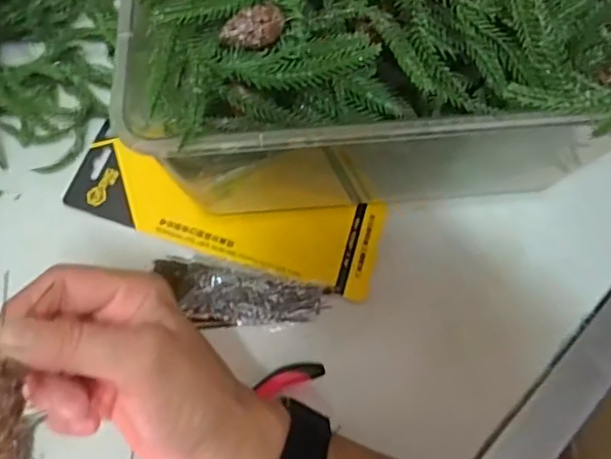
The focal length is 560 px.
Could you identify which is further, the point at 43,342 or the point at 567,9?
the point at 567,9

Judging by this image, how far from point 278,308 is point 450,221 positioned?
0.13 meters

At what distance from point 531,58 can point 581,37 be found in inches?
1.84

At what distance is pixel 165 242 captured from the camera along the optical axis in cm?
39.1

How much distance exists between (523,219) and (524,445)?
0.14 meters

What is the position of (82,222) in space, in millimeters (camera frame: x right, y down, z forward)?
(-162, -6, 395)

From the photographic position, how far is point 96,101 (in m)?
0.42

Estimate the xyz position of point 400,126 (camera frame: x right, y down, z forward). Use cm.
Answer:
(4.4, -5.0, 26.5)

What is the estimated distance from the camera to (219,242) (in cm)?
39.2

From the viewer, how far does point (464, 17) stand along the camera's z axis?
27.3 cm

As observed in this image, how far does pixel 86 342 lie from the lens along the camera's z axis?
0.23 meters

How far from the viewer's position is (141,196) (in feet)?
1.32

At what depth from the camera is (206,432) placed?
0.834ft

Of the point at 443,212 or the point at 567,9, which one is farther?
the point at 443,212

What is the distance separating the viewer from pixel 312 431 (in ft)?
0.95

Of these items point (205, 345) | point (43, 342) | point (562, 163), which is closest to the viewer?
point (43, 342)

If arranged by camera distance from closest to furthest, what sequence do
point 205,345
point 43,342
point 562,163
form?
point 43,342
point 205,345
point 562,163

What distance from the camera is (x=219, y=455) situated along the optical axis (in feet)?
0.85

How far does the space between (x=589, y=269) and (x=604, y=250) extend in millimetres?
18

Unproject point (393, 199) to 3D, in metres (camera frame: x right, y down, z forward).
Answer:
(0.061, -0.024, 0.409)

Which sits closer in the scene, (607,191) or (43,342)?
(43,342)

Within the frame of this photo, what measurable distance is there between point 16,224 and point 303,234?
207 millimetres

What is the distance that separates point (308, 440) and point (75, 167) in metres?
0.26
